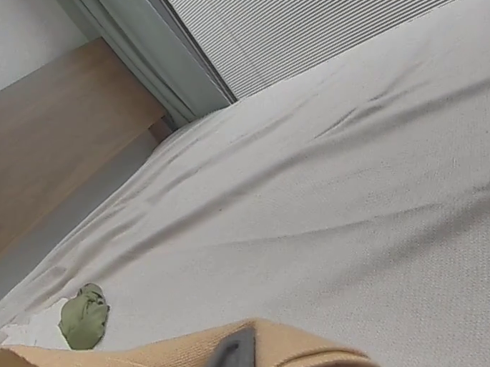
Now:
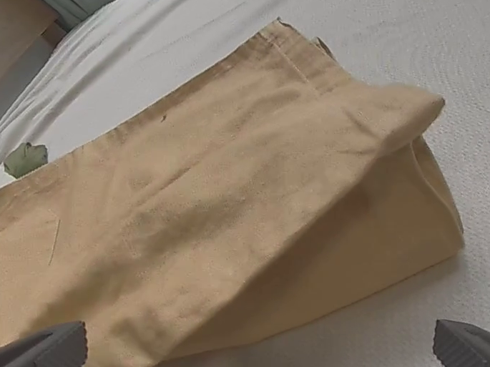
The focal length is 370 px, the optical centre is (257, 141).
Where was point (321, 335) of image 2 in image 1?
out of view
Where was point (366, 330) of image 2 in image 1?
out of view
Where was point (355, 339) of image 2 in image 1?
out of view
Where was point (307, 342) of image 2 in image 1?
out of view
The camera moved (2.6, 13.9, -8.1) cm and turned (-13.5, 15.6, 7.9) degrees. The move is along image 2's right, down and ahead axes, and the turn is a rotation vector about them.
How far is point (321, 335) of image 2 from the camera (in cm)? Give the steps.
Same point in image 1: out of view, so can't triangulate
Estimated depth ≈ 12.9 cm
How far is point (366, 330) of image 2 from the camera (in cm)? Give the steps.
Same point in image 1: out of view, so can't triangulate
Estimated depth ≈ 12.0 cm
